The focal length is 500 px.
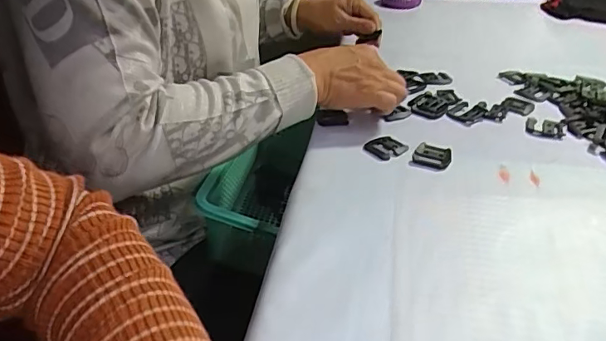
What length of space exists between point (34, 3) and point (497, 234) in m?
0.416

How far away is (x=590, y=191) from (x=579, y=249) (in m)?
0.097

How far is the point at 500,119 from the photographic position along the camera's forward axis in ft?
1.992

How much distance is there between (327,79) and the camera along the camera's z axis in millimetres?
555

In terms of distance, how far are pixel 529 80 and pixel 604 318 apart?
1.476ft

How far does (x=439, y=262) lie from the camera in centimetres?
38.8

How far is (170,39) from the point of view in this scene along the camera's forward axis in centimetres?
49.9

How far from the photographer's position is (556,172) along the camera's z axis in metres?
0.507

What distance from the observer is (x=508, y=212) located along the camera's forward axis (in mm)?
452

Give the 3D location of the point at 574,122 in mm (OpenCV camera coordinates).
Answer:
(321, -56, 589)

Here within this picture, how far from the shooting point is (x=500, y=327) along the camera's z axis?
0.338 m

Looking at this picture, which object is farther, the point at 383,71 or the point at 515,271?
the point at 383,71

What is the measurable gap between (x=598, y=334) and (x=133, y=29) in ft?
1.361

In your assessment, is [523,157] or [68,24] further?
[523,157]

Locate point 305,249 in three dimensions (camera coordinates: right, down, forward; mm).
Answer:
(2, 64, 401)

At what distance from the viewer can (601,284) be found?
37.4 centimetres

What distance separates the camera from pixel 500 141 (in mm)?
559

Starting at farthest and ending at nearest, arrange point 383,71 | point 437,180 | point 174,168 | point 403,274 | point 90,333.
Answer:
1. point 383,71
2. point 437,180
3. point 174,168
4. point 403,274
5. point 90,333

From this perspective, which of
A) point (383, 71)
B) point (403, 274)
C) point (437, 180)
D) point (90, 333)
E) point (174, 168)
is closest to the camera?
point (90, 333)

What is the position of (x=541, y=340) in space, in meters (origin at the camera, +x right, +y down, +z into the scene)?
(0.157, 0.112, 0.329)

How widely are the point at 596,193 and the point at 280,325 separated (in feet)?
1.115

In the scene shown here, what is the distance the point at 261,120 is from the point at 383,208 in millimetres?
145

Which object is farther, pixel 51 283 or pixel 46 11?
pixel 46 11
